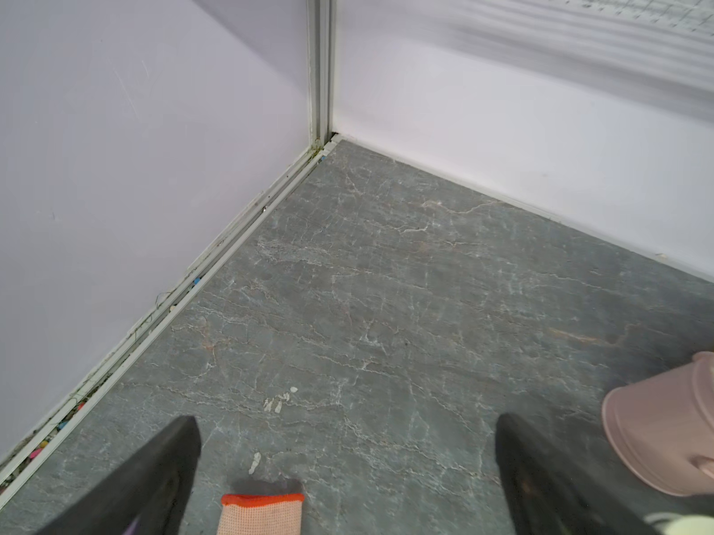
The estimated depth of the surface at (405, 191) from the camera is 50.3 cm.
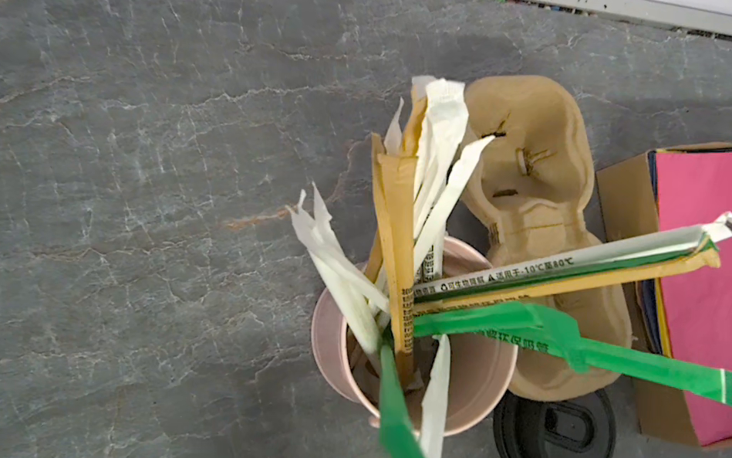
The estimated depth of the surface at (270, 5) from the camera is 39.0 cm.
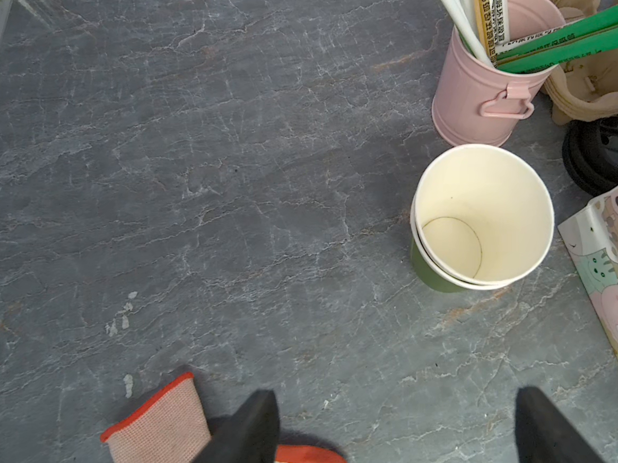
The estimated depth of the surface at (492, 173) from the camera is 23.2 cm.
